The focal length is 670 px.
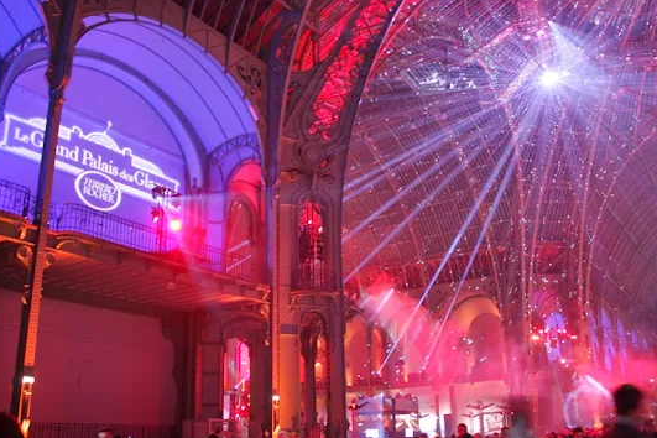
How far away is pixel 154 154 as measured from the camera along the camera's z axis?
22.5 metres

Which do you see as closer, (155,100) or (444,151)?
(155,100)

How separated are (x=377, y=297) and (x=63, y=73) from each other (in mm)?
34553

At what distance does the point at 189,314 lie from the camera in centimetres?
2261

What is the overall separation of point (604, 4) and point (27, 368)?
1151 inches

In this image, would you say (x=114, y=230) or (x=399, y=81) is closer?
(x=114, y=230)

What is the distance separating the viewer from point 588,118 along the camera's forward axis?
39.3 m

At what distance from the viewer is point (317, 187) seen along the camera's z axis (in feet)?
71.9

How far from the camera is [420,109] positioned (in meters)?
37.0

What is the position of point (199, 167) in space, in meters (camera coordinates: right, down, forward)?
(-4.50, -1.80, 23.60)

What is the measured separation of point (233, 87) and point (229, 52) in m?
1.09

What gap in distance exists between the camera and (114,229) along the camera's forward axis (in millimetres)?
20350

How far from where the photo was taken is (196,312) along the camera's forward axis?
22573mm

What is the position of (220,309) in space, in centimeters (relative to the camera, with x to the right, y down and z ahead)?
(-352, 297, 2203)

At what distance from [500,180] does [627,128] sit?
8208 millimetres

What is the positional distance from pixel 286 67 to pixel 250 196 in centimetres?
516

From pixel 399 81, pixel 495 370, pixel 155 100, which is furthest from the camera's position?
pixel 495 370

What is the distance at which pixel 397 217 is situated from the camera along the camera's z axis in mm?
45082

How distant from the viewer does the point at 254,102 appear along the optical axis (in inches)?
833

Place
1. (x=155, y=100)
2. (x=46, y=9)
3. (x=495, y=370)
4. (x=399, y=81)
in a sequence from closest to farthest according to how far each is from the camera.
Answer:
1. (x=46, y=9)
2. (x=155, y=100)
3. (x=399, y=81)
4. (x=495, y=370)

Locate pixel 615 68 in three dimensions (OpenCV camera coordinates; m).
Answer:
(14.84, -7.77, 34.49)

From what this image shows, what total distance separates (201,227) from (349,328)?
91.2 ft

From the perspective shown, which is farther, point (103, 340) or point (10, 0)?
point (103, 340)
